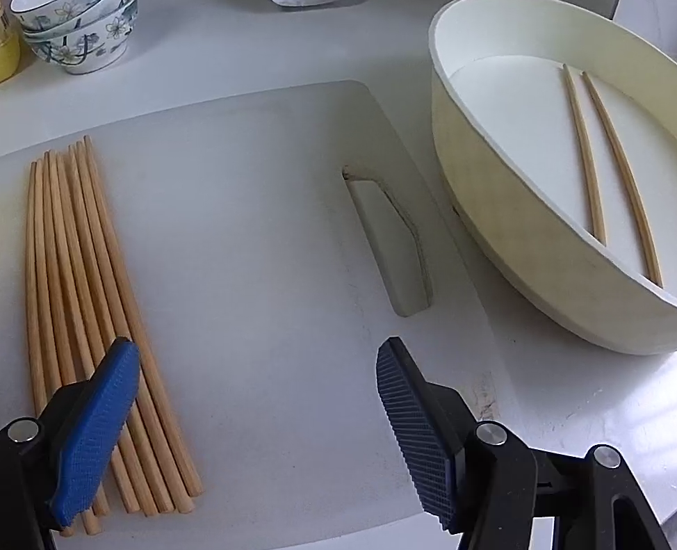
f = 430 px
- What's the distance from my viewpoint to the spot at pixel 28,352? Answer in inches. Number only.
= 7
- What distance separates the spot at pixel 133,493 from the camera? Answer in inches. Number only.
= 6
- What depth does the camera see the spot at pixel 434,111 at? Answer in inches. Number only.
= 9
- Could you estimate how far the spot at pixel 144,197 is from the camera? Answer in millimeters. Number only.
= 226
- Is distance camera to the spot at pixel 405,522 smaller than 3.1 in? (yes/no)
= No.
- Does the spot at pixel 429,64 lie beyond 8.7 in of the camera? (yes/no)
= Yes.
